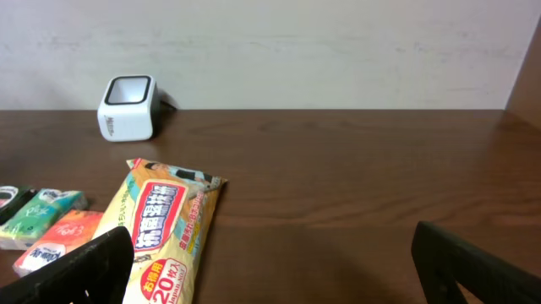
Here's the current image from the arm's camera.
Is distance camera to the spot at [407, 84] smaller than 0.3 metres? Return a boolean.
=> False
Which is at less depth: the spot at [461, 173] or the spot at [184, 84]?
=> spot at [461, 173]
Find the depth of the spot at [62, 122]. (Unit: meters) Just the number.
=> 0.563
The spot at [399, 177] is how far from the camera in meters? Just the number.
=> 0.398
Report the depth difference of the spot at [332, 102] with respect to the spot at [90, 157]. (Unit: meters) Just the number.
=> 0.157
Determine the distance from the spot at [90, 157] to the spot at [62, 122]. (Unit: meters) Just the number.
=> 0.190
Find the real distance, not the image one, between the spot at [461, 173] and the spot at [399, 177]. (Unit: meters) Just the number.
=> 0.097
